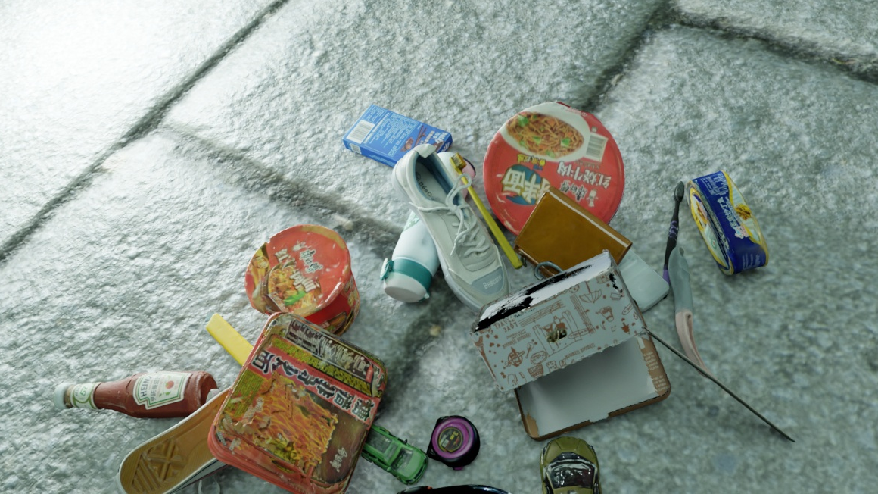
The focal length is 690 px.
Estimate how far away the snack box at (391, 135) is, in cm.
109.7
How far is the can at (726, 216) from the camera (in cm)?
90.9
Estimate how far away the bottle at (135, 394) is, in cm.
89.1
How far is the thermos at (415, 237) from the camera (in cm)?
97.0
